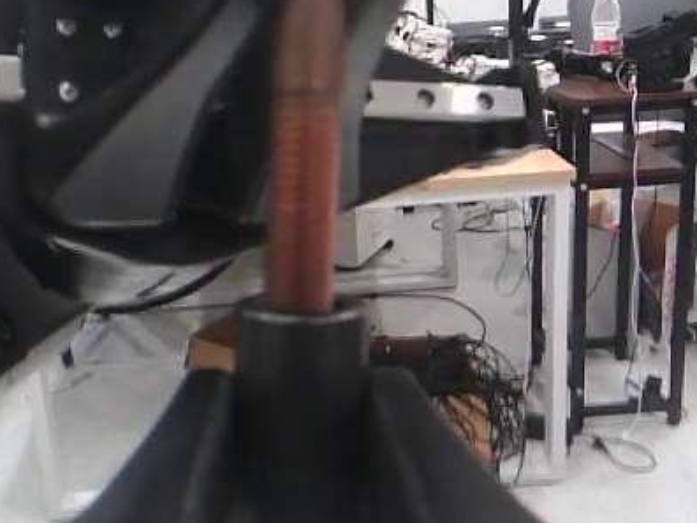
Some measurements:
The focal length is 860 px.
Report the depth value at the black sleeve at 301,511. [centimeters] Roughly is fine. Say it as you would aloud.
eleven centimetres
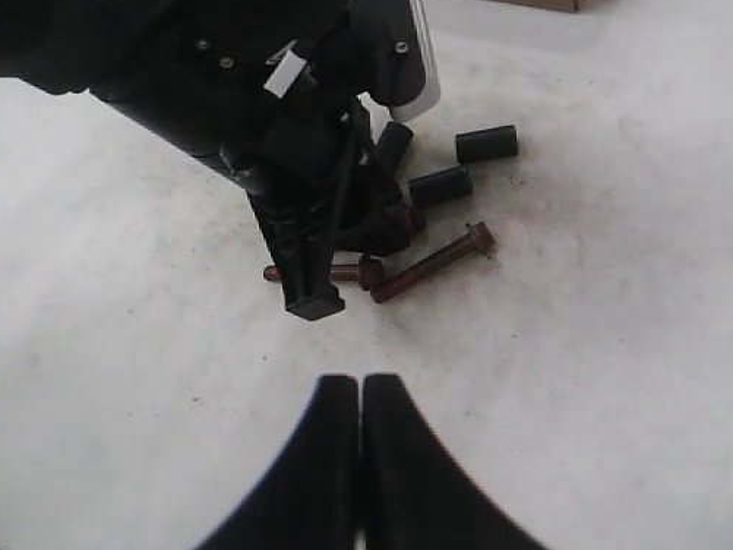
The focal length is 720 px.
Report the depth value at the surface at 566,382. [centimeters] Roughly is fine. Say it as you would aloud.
thirty-six centimetres
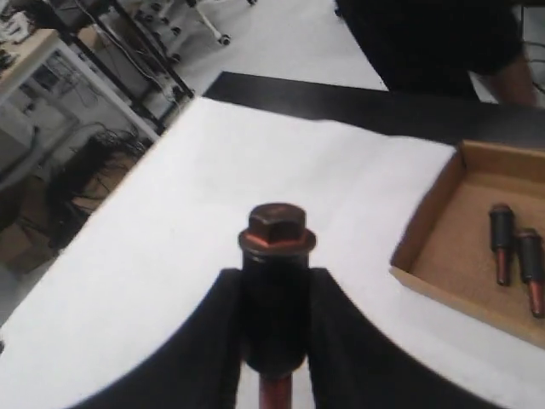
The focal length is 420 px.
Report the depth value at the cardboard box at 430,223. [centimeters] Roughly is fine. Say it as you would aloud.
forty-one centimetres
